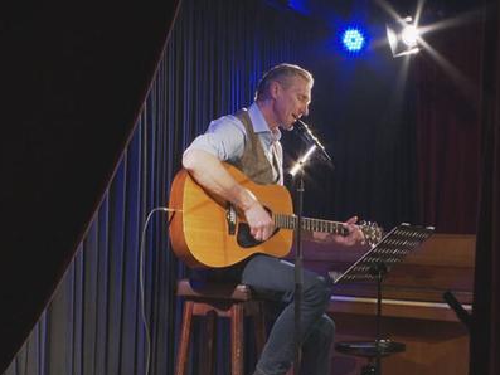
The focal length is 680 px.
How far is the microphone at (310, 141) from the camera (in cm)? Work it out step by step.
Edges: (295, 122), (331, 162)
Physical size across the view ≈ 20.4 cm
Size in pixels = √((331 - 295)² + (162 - 122)²) = 54 px
Depth = focal length · physical size / size in pixels = 680 · 20.4 / 54 = 256.9 cm
